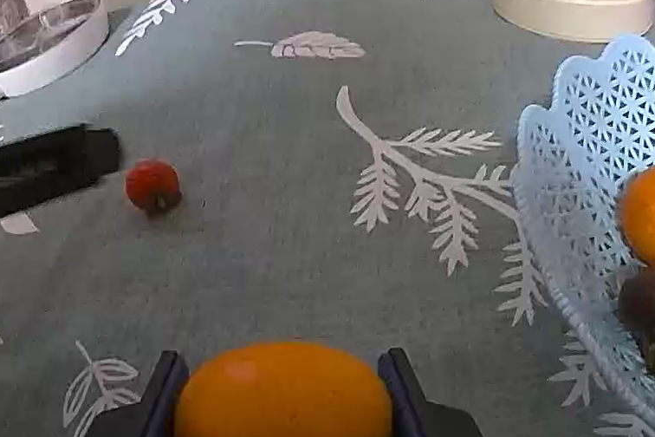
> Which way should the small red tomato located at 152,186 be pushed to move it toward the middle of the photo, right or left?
right
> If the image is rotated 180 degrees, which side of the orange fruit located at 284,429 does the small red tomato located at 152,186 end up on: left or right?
right
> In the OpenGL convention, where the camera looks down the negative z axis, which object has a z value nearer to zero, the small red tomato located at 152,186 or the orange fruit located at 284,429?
the orange fruit
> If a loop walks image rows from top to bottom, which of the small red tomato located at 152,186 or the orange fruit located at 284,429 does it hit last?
the orange fruit
